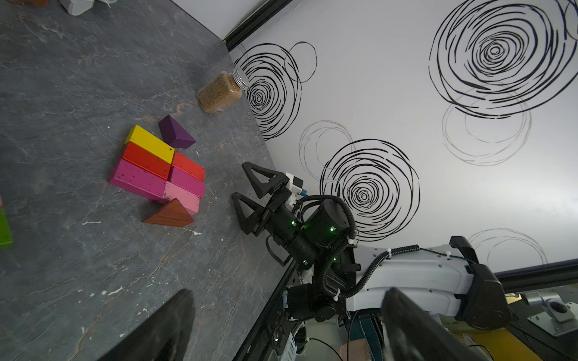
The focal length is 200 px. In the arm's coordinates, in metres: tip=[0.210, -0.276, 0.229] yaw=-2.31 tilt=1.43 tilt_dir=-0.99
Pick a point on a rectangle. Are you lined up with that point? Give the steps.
Rectangle: pixel (129, 177)
Going straight down, the gripper lands at: (64, 349)
Gap right in the picture: about -0.044 m (as if seen from straight overhead; perspective puts the point's pixel right of the landing spot)
Gap up in the picture: about 0.156 m
Picture right, in the arm's axes = (cos(yaw), sin(yaw)) = (cos(-2.31), sin(-2.31)) = (-0.674, -0.739)
Picture up, in the arm's axes = (-sin(yaw), cos(yaw)) = (0.739, -0.674)
Move = gap right * picture right + gap up * picture up = -0.044 * (-0.674, -0.739) + 0.156 * (0.739, -0.674) = (0.145, -0.073) m
Goal = tip + move = (0.210, -0.276) + (0.145, -0.073) = (0.355, -0.349) m
Distance to move = sqrt(0.145^2 + (-0.073)^2) = 0.162 m
Lined up (within 0.02 m)? 0.162 >= 0.02, so no
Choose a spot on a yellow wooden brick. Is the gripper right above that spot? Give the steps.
Yellow wooden brick: pixel (139, 136)
Going straight down, the gripper lands at: (64, 349)
Gap right in the picture: about -0.065 m (as if seen from straight overhead; perspective puts the point's pixel right of the landing spot)
Gap up in the picture: about 0.217 m
Picture right, in the arm's axes = (cos(yaw), sin(yaw)) = (cos(-2.31), sin(-2.31)) = (-0.674, -0.739)
Picture up, in the arm's axes = (-sin(yaw), cos(yaw)) = (0.739, -0.674)
Move = gap right * picture right + gap up * picture up = -0.065 * (-0.674, -0.739) + 0.217 * (0.739, -0.674) = (0.204, -0.098) m
Goal = tip + move = (0.210, -0.276) + (0.204, -0.098) = (0.414, -0.374) m
Distance to move = sqrt(0.204^2 + (-0.098)^2) = 0.226 m
Lined up (within 0.02 m)? 0.226 >= 0.02, so no
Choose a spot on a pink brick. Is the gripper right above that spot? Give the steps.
Pink brick: pixel (187, 198)
Going straight down, the gripper lands at: (64, 349)
Gap right in the picture: about 0.037 m
Gap up in the picture: about 0.185 m
Picture right, in the arm's axes = (cos(yaw), sin(yaw)) = (cos(-2.31), sin(-2.31)) = (-0.674, -0.739)
Picture up, in the arm's axes = (-sin(yaw), cos(yaw)) = (0.739, -0.674)
Move = gap right * picture right + gap up * picture up = 0.037 * (-0.674, -0.739) + 0.185 * (0.739, -0.674) = (0.112, -0.152) m
Goal = tip + move = (0.210, -0.276) + (0.112, -0.152) = (0.322, -0.428) m
Distance to move = sqrt(0.112^2 + (-0.152)^2) = 0.189 m
Lined up (within 0.02 m)? 0.189 >= 0.02, so no
